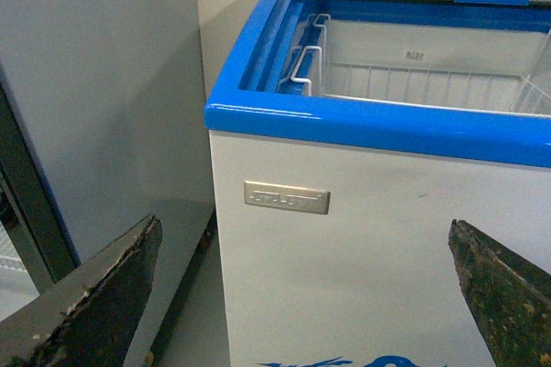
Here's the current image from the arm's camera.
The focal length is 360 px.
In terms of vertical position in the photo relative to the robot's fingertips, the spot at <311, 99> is further up.
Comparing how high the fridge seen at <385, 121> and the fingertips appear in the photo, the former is higher.
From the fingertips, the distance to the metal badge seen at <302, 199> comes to 0.205 m.
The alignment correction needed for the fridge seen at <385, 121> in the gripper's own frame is 0.070 m to the right and 0.038 m down.
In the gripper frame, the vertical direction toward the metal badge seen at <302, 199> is down.
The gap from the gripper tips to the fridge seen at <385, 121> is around 0.173 m.
